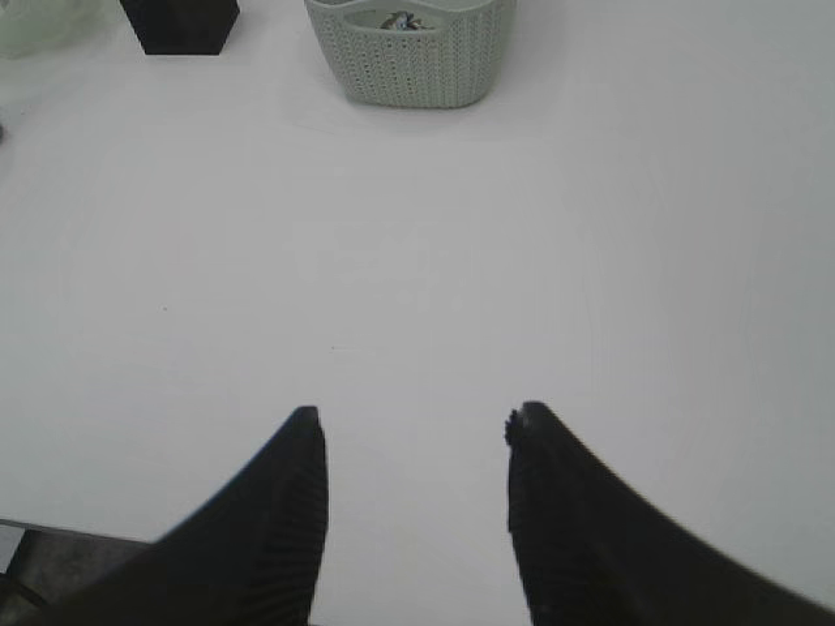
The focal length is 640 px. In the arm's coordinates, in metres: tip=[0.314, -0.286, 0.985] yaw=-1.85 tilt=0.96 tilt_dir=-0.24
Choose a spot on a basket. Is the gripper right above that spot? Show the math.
Basket: at (411, 51)
Spot straight below the gripper: (439, 572)
Offset right in the image ≈ -0.007 m
Offset up in the image ≈ 0.337 m
Image right, in the arm's axes = (cos(yaw), sin(yaw)) = (cos(-1.85), sin(-1.85)) = (-0.276, -0.961)
Image up, in the arm's axes = (-sin(yaw), cos(yaw)) = (0.961, -0.276)
Move = offset right * image right + offset up * image up = -0.007 * (-0.276, -0.961) + 0.337 * (0.961, -0.276) = (0.326, -0.086) m
Target = tip + move = (0.314, -0.286) + (0.326, -0.086) = (0.640, -0.372) m
Length of the move = sqrt(0.326^2 + (-0.086)^2) = 0.337 m
Lined up (within 0.02 m)? 0.337 >= 0.02, so no
